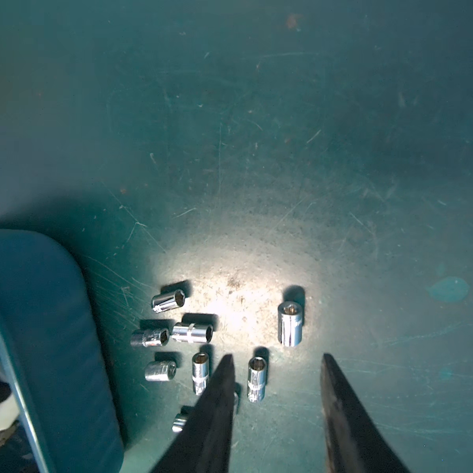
How far must the fingertips go to be at the small socket at <167, 301>? Give it in centimetres.
Answer: 11.1
distance left right from fingers to the chrome socket at <290, 311>? Give it in centimetres.
Answer: right by 1.2
How far in front of the tool tip does the chrome socket at <290, 311> sit along the tool axis, ignoring sideways offset? Give it in centimetres.
Answer: 6.6
